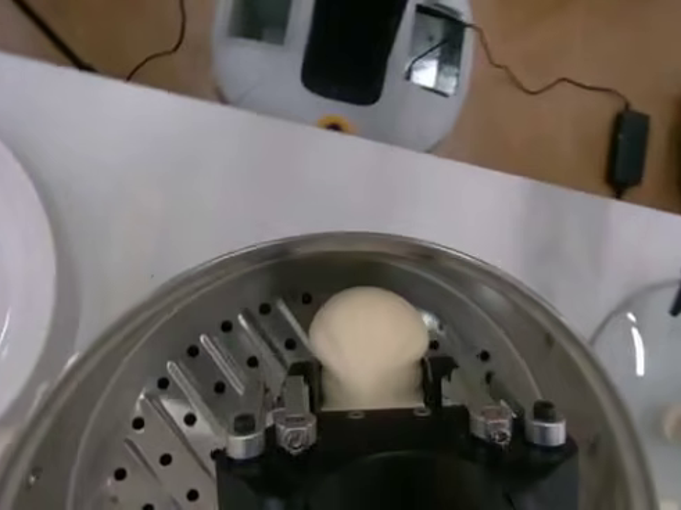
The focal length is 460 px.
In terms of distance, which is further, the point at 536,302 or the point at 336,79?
the point at 336,79

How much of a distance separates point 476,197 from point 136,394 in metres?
0.332

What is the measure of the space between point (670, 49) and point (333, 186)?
56.14 inches

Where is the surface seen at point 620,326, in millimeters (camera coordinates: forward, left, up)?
(446, -279, -71)

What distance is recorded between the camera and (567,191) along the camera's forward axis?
451 millimetres

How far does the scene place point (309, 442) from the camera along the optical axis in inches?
5.68

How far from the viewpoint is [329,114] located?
910mm

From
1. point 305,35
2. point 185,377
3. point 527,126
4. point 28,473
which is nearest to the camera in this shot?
point 28,473

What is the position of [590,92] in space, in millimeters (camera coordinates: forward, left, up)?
(1262, -698, 455)

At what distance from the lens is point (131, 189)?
38.9 cm

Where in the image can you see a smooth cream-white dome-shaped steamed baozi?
(366, 344)

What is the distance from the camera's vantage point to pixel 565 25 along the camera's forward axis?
4.114 feet

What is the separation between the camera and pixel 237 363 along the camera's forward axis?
258 millimetres

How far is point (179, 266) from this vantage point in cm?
39.6

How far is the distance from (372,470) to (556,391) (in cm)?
16.7

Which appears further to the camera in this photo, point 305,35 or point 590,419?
point 305,35

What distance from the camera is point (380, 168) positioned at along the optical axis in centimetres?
42.1

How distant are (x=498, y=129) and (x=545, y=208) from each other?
84.9cm
